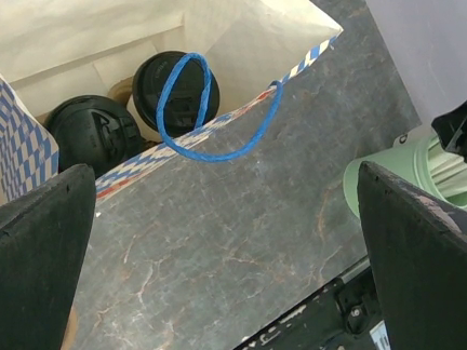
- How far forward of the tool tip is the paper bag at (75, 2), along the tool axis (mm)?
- 246 millimeters
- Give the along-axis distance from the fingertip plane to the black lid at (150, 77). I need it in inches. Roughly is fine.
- 9 inches
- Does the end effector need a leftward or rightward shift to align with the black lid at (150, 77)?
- left
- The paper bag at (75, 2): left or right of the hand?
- left
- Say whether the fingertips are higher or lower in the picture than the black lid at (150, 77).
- lower
